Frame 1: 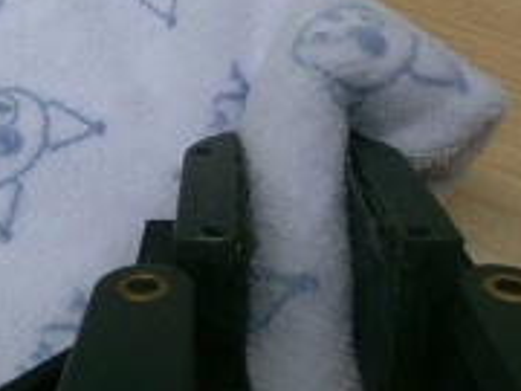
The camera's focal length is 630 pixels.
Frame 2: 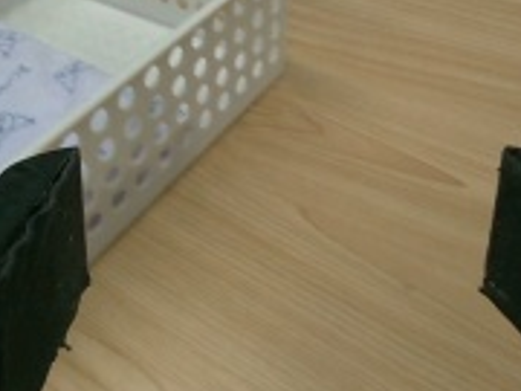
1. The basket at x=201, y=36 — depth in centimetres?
25.9 cm.
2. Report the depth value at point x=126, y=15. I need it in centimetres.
39.1 cm.
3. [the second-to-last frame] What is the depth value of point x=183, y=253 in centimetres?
7.1 cm.
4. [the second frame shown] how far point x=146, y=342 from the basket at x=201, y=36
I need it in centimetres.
12.5 cm.
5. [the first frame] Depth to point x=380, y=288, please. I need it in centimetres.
7.5 cm.
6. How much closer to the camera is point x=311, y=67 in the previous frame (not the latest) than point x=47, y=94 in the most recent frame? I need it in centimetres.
21.3 cm.
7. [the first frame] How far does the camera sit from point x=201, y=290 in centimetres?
7.1 cm.
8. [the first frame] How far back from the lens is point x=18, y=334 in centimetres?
7.9 cm.
